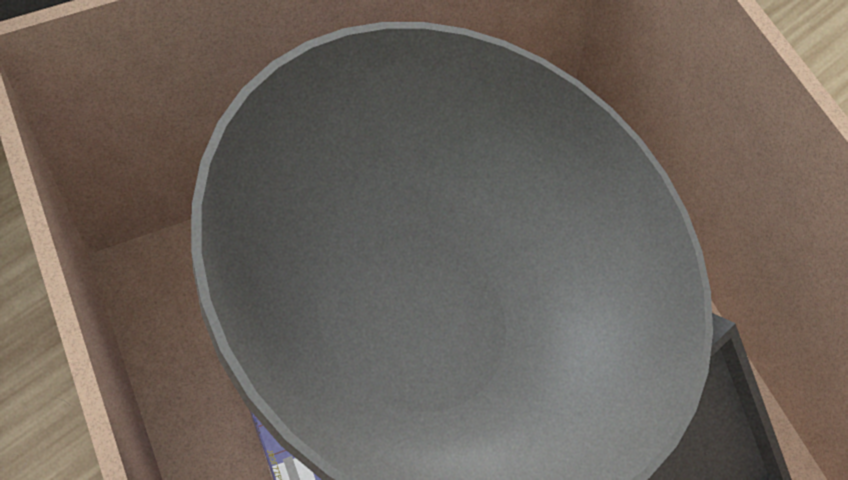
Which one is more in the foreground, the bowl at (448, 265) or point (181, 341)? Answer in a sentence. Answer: The bowl at (448, 265) is closest.
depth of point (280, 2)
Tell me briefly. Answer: 501 millimeters from the camera.
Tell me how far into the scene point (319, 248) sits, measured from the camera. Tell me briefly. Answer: Approximately 429 millimeters.
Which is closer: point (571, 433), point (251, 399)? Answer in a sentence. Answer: Pretty sure it's point (251, 399).
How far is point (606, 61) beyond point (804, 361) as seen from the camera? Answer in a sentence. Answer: That's about 88 millimeters.
